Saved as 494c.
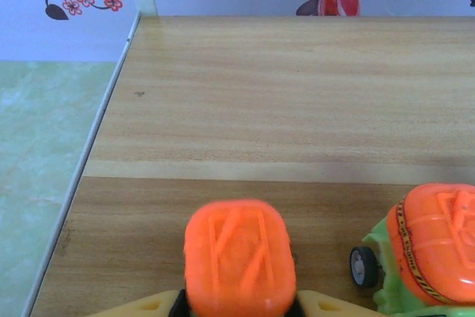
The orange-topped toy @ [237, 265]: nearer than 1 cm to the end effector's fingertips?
no
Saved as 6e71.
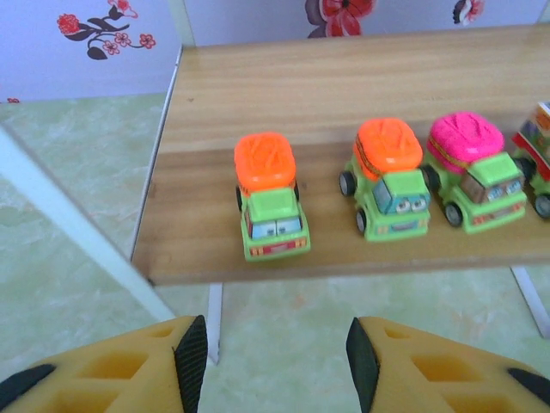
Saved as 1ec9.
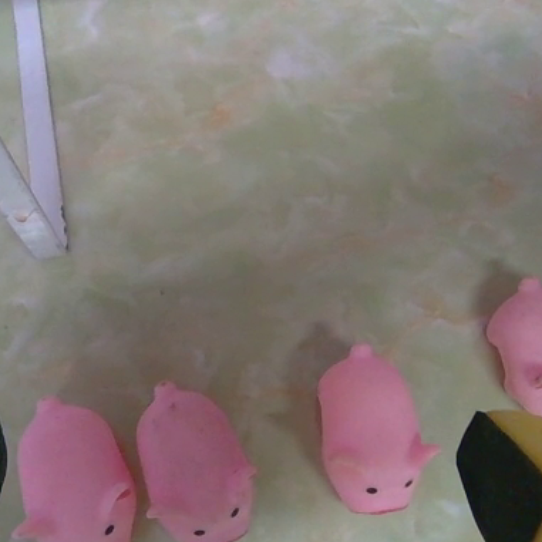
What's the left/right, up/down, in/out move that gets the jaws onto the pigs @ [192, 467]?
left: 1.2 cm, down: 6.5 cm, forward: 3.7 cm
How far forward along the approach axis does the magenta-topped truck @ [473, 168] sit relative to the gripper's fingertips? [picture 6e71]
~6.5 cm
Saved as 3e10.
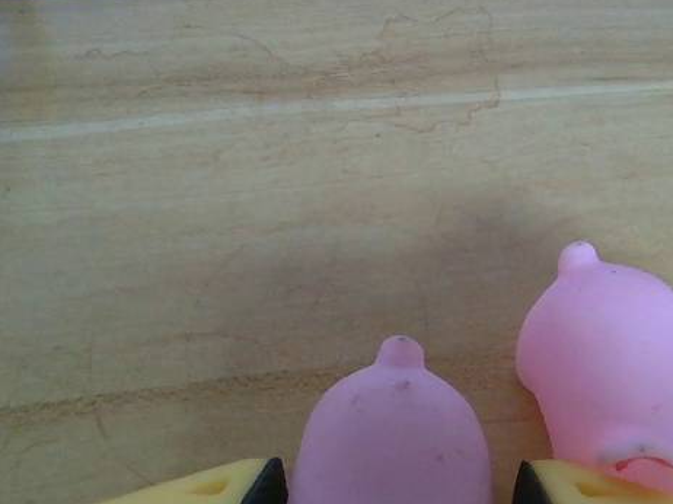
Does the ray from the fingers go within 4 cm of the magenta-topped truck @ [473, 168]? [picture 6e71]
no
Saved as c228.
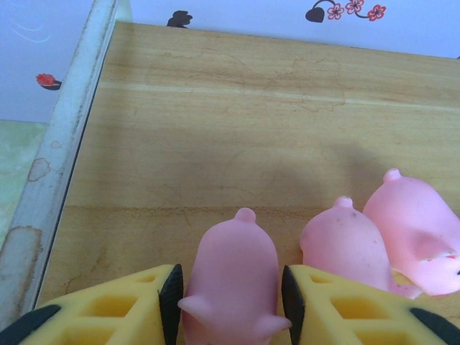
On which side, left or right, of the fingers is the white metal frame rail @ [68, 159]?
left
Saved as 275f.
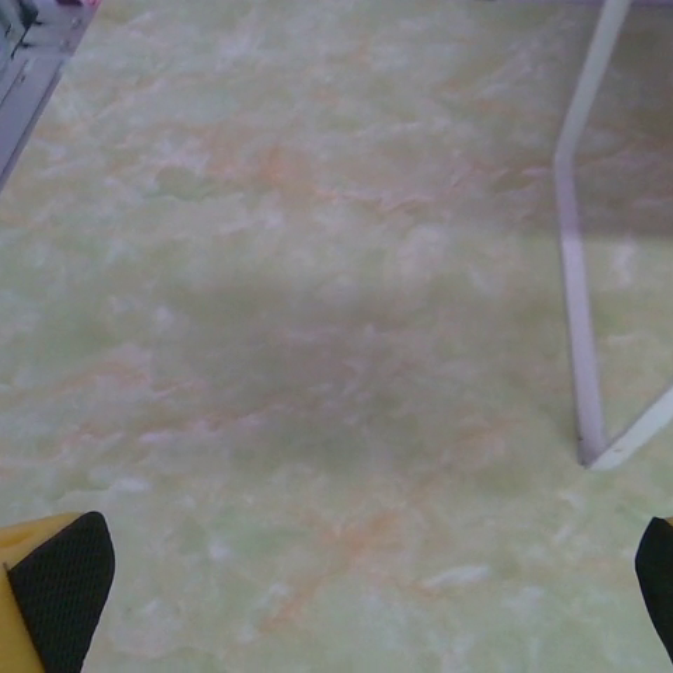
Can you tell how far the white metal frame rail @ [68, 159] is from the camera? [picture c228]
~9.9 cm
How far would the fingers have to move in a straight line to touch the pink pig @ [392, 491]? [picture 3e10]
~1.9 cm
